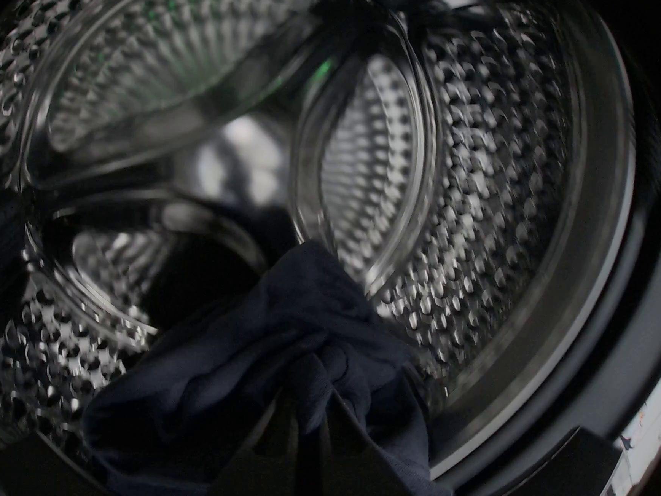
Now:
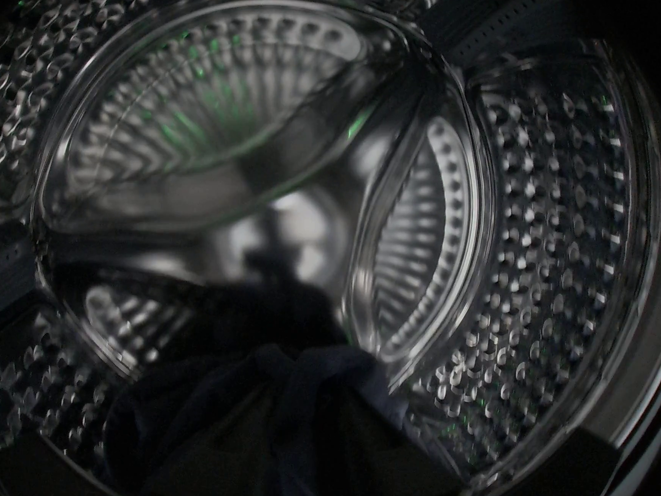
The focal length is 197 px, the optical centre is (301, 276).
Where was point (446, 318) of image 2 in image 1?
[401, 243]
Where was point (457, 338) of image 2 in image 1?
[410, 258]
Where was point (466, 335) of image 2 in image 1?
[418, 255]
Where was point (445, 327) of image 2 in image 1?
[400, 252]
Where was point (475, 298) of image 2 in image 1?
[425, 222]
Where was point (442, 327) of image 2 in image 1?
[398, 251]
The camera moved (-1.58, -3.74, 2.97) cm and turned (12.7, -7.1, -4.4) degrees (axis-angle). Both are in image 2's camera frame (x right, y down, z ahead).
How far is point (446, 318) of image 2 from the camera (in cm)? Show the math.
Same point in image 1: (401, 243)
Lens distortion: too large to triangulate
Estimated depth ≈ 22.8 cm
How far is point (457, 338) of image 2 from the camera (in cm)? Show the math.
Same point in image 1: (410, 258)
Lens distortion: too large to triangulate
Estimated depth ≈ 21.0 cm
